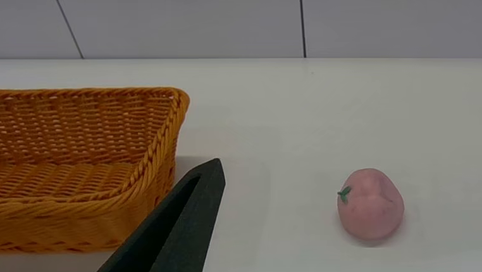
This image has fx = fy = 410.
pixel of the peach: x=371, y=203
